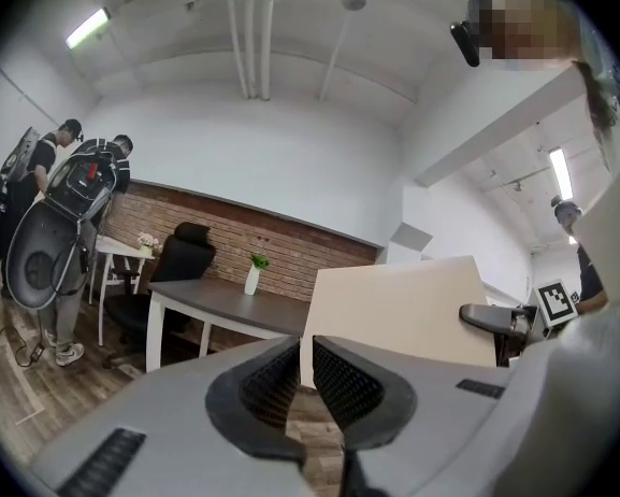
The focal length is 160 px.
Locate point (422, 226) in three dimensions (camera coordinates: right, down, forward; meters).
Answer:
(1.066, -0.214, 1.364)

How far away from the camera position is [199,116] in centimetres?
135.9

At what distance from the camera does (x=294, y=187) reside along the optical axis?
56.54 inches

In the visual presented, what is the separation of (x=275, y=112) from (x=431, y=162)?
1714 mm

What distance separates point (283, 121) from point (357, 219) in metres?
1.358

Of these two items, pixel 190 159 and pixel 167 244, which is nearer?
pixel 167 244

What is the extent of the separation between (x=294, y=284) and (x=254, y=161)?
121.8 centimetres

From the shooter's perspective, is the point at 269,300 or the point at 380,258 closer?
the point at 269,300

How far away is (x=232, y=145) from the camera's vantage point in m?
1.388

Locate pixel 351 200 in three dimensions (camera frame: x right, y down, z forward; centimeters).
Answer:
(40.5, -46.4, 152.3)

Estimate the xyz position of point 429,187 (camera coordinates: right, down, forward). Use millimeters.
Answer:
(1280, -660, 1477)

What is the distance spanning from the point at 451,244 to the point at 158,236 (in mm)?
3182

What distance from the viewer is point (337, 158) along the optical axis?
156.8 centimetres

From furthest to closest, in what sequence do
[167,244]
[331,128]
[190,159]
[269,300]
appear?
[331,128]
[190,159]
[167,244]
[269,300]

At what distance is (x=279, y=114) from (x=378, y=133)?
4.020 ft

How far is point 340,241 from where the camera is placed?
1578mm

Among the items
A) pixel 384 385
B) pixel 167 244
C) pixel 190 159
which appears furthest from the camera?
pixel 190 159

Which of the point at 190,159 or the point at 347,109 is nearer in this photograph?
the point at 190,159

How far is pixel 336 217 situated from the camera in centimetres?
146.5

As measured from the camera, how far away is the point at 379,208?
157.3cm

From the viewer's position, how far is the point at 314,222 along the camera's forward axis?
1.419 meters

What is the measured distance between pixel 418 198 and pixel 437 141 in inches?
22.88

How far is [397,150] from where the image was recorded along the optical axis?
1.758 metres
